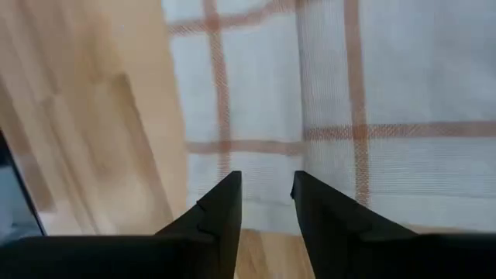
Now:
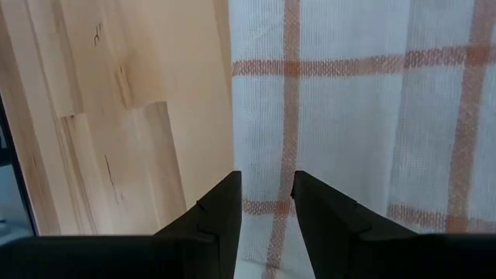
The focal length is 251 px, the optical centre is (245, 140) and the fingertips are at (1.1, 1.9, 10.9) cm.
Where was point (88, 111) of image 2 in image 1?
[63, 92]
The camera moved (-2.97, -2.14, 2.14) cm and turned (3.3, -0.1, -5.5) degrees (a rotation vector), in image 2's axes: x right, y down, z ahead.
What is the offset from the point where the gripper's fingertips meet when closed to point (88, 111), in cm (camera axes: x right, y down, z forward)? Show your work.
In image 1: (63, 92)
Lens distortion: small
Without the rotation = (63, 92) rotated by (-3.3, 0.1, 5.5) degrees = (70, 90)
Shift in y = 90 - 111 = -21 px
Pixels from centre = 90 - 140 = -50 px
Depth = (focal length · move down - pixels from centre · move ahead) / shift = (251 · (-2.14) - (-50) · 2.14) / (-21) = (-537.14 - (-107)) / (-21) = -430.14 / (-21) = 20.5 cm
Right of the camera = (x - centre x) · depth / focal length = (88 - 245) · 20.5 / 251 = -12.8 cm
Down from the camera = (y - centre y) · depth / focal length = (111 - 140) · 20.5 / 251 = -2.4 cm
Offset = (right, down, depth) - fingertips = (-12.8, -2.4, 20.5) - (1.1, 1.9, 10.9) = (-13.9, -4.3, 9.6) cm
Is that point where the fingertips would close? no
